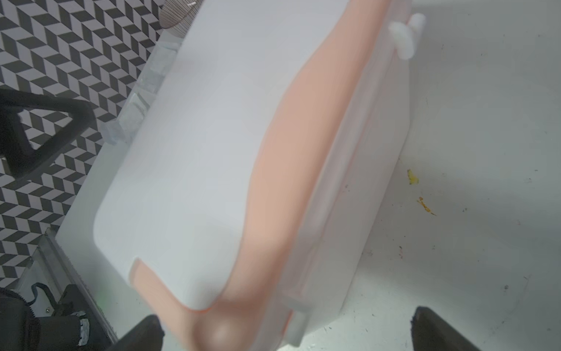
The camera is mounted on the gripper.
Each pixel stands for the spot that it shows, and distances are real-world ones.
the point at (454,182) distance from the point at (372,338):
5.5 in.
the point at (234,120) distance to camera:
5.1 in.
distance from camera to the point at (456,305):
7.4 in.
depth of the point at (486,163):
8.4 in.
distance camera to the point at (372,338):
7.9 in.
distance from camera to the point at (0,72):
16.2 in.
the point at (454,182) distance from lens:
8.6 in.
